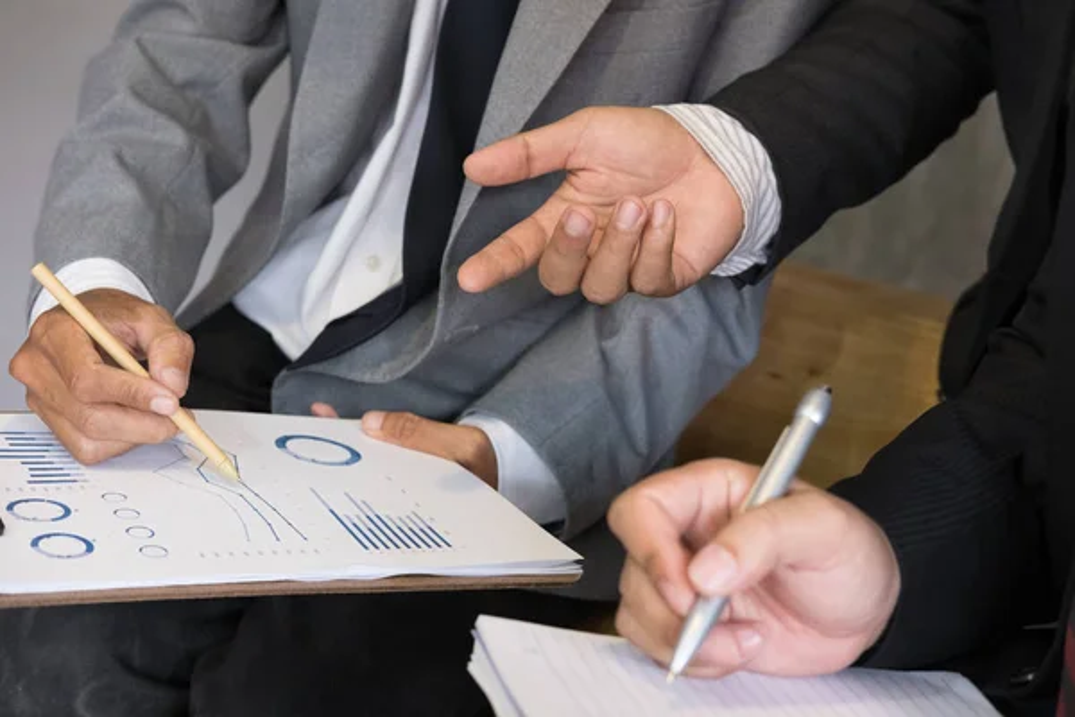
How long would the wooden pencil seen at 129,366 be if I held it up to a ruler?
Answer: 135 mm
From this vantage point, how far off is the wooden pencil seen at 129,366?
Answer: 981 mm
In the real world, how wide is the wooden pencil seen at 129,366?
Answer: 7 mm
